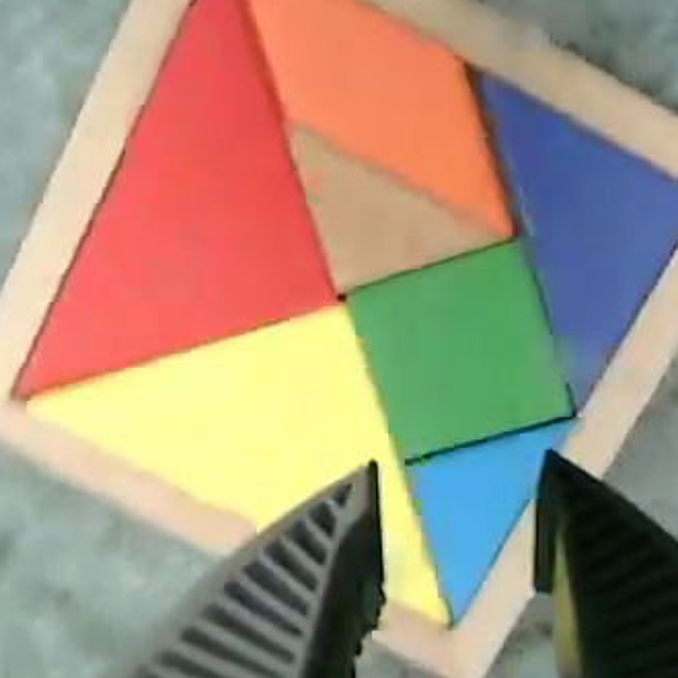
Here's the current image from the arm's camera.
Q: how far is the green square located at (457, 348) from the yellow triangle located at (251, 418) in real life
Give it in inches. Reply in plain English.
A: distance from the yellow triangle located at (251, 418) to the green square located at (457, 348) is roughly 1.6 inches
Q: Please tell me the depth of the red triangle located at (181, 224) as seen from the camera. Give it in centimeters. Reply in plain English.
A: In this image, the depth of the red triangle located at (181, 224) is roughly 16.4 centimeters.
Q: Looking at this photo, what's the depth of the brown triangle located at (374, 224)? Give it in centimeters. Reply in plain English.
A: The distance from the camera to the brown triangle located at (374, 224) is 16.3 centimeters.
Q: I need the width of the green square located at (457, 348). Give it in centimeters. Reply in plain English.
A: The green square located at (457, 348) is approximately 3.3 centimeters in width.
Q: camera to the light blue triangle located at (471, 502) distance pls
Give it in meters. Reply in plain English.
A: The z-distance from the camera to the light blue triangle located at (471, 502) is 0.171 meters.
